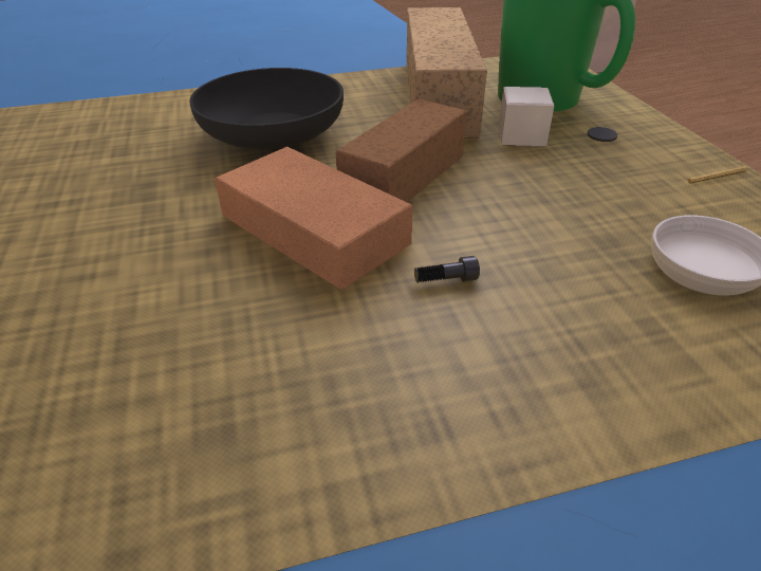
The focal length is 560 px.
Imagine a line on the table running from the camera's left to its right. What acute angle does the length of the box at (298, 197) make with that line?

Around 43 deg.

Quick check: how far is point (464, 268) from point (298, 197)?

Around 9.6 centimetres.

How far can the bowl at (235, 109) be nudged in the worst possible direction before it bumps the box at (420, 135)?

Around 4.4 centimetres.

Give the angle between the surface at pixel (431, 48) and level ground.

Around 0 deg.

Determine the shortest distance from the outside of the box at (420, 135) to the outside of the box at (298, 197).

Around 0.5 centimetres.

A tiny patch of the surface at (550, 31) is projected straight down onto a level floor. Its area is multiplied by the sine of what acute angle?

Around 2 deg.

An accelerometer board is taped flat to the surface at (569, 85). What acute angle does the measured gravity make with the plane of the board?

Around 4 deg.

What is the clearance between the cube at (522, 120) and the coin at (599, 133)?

Around 3.2 centimetres.

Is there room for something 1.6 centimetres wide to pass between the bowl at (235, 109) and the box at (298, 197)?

Yes.

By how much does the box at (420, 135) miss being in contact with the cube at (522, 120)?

Around 3.4 centimetres.

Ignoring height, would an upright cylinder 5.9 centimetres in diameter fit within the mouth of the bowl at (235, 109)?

Yes.

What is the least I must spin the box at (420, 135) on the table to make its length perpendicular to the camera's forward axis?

Around 56 deg.

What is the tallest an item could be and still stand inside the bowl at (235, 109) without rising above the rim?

Around 2.7 centimetres.

